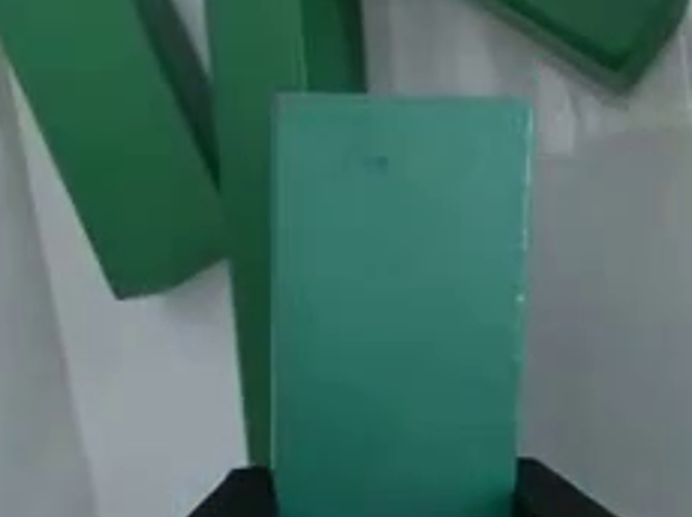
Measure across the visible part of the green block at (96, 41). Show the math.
Actual size ≈ 2.7 cm
Edges: (19, 79), (170, 5)
Size in pixels = √((170 - 19)² + (79 - 5)²) = 168 px
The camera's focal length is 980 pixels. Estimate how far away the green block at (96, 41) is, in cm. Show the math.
Depth = focal length × actual size / size in pixels = 980 × 2.7 / 168 = 15.8 cm
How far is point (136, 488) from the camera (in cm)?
17.1
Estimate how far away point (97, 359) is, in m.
0.171
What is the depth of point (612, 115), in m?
0.138
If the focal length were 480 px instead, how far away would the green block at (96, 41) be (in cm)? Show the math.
Depth = focal length × actual size / size in pixels = 480 × 2.7 / 168 = 7.7 cm
